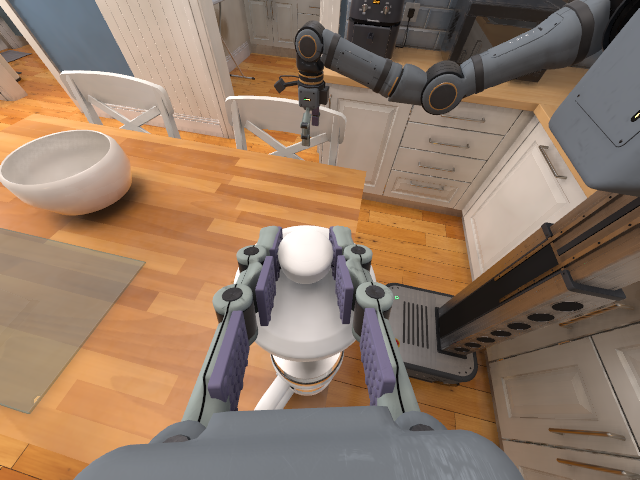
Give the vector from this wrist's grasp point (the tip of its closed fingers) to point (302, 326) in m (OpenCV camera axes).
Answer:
(-0.002, 0.041, 0.001)

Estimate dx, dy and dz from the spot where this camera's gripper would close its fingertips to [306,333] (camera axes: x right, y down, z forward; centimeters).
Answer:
(0.0, 4.5, -0.1)

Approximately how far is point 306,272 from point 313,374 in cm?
19.4

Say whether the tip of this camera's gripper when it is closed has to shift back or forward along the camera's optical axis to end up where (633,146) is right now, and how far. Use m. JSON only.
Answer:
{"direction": "forward", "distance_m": 0.170}

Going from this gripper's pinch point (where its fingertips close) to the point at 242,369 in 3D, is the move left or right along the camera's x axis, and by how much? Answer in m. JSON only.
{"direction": "left", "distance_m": 0.019}

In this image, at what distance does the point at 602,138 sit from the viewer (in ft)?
1.155

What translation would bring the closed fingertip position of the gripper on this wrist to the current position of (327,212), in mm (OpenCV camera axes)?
(29, -86, 523)

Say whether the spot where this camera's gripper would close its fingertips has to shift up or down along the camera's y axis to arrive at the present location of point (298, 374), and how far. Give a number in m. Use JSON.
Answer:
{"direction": "down", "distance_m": 0.140}

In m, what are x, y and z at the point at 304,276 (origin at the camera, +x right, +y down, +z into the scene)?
(-0.008, 0.019, 0.125)

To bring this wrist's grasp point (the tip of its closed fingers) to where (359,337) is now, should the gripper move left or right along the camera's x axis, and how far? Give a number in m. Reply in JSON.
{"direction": "right", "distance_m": 0.025}

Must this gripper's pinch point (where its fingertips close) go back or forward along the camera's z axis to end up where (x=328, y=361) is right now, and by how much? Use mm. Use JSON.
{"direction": "forward", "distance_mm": 134}

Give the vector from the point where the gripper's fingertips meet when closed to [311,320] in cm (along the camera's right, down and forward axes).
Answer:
(0.3, 3.8, 0.3)

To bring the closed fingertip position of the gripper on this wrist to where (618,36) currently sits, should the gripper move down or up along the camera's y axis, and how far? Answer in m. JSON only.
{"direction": "up", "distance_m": 0.318}

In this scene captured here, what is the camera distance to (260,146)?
241.1 centimetres

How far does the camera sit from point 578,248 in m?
0.555

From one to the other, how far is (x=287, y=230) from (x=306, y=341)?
0.083 metres

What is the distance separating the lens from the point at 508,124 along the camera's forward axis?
1285 mm

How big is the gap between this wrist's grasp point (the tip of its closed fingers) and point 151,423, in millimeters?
456

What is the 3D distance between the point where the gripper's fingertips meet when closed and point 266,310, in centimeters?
4.4

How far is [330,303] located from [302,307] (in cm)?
1.8
